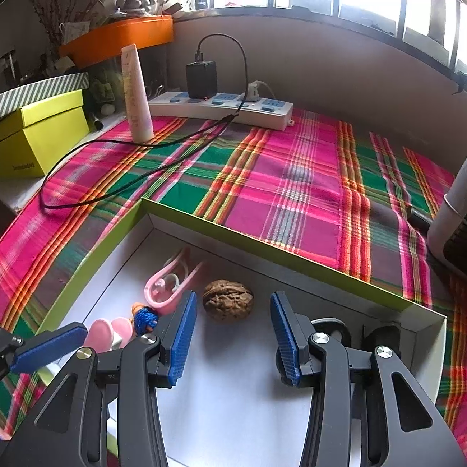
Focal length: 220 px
**If the tube drifted to the left in the image and the white power strip didn't move, would the two get closer horizontally?**
no

**If someone behind the camera can't find the tube, should I say check to the left or right of the walnut?**
left

